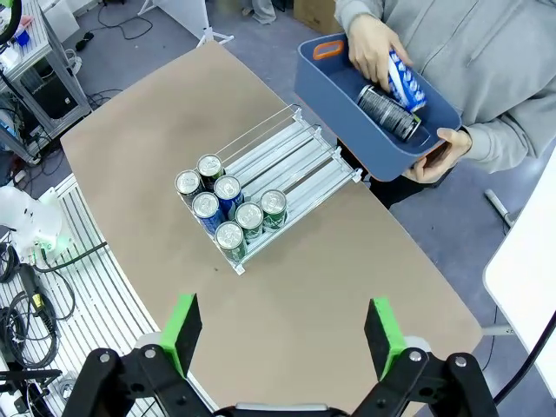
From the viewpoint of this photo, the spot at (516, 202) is 175 cm away.
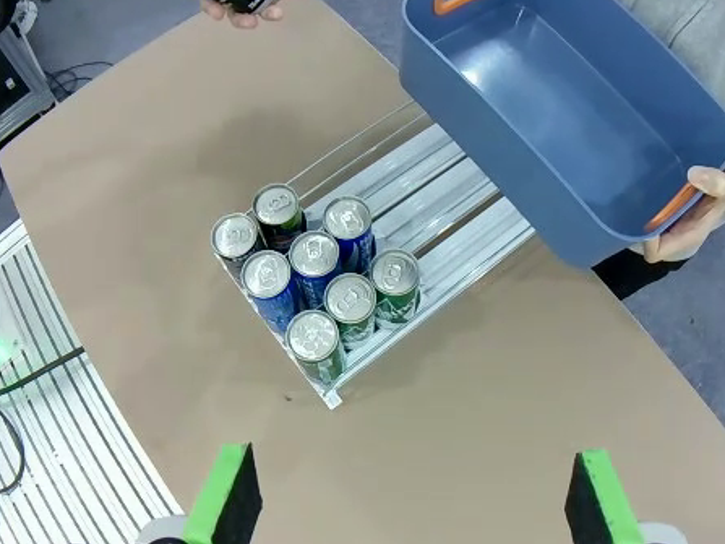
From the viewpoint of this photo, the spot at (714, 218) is 44 cm away.
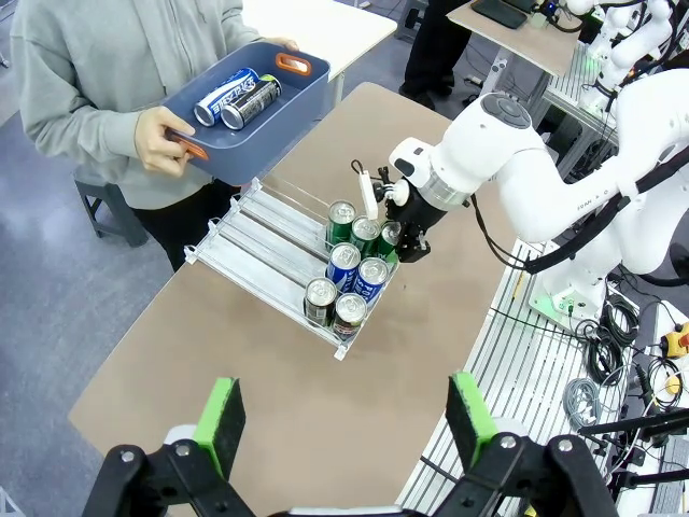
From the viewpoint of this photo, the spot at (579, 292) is 90 cm away.
